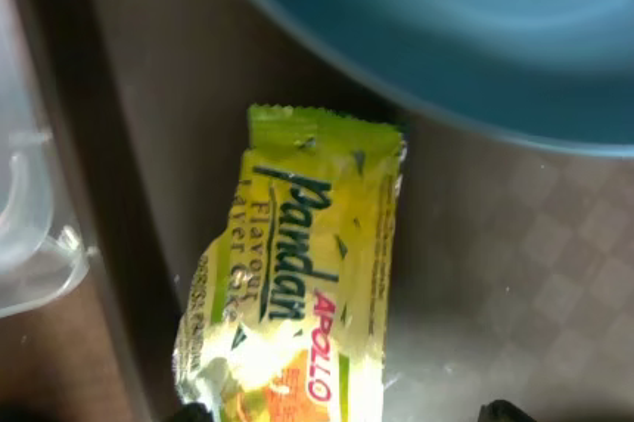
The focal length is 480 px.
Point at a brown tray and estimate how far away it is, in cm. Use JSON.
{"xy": [574, 286], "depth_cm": 14.2}
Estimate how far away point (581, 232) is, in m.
0.140
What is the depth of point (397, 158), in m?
0.121
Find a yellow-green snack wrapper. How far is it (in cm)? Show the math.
Pixel: (295, 316)
Endpoints: (187, 309), (385, 324)
Size in pixels = √((385 − 187)² + (324 − 309)²) = 199 px
Real size ≈ 5.2 cm
Depth = focal length × real size / size in pixels = 480 × 5.2 / 199 = 12.5 cm
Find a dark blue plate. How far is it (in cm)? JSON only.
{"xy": [531, 65], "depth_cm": 13.2}
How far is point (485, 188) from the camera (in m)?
0.139
